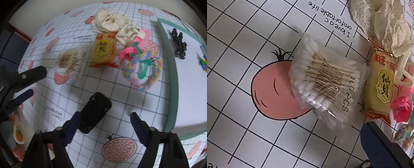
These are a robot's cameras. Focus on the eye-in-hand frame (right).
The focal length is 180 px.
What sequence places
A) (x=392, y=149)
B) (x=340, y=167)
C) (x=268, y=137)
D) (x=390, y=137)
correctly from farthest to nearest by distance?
1. (x=390, y=137)
2. (x=340, y=167)
3. (x=268, y=137)
4. (x=392, y=149)

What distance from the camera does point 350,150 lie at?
7.83 inches

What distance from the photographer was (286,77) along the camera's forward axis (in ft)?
0.60

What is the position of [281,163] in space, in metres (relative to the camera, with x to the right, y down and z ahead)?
(-0.025, 0.078, 0.165)

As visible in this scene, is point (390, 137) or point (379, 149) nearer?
point (379, 149)

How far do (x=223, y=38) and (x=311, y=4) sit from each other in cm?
11.8

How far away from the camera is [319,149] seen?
0.602 feet

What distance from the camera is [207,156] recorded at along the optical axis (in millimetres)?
138

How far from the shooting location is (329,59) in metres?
0.17

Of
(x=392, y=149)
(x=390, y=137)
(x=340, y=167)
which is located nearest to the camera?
(x=392, y=149)

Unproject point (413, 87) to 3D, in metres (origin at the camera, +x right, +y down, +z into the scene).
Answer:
(0.145, 0.007, 0.228)

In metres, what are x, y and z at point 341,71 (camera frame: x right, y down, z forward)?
(0.030, -0.012, 0.177)

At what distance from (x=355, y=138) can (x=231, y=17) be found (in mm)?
194

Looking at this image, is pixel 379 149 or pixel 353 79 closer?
pixel 379 149

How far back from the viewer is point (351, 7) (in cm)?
23.7

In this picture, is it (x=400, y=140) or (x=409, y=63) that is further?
(x=409, y=63)

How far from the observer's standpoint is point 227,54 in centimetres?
16.3

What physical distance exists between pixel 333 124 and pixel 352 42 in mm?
116

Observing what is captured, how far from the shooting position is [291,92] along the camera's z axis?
18.3cm

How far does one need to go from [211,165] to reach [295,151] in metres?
0.08

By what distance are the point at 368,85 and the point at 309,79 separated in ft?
0.26

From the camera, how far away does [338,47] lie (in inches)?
8.64

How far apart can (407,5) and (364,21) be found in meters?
0.18
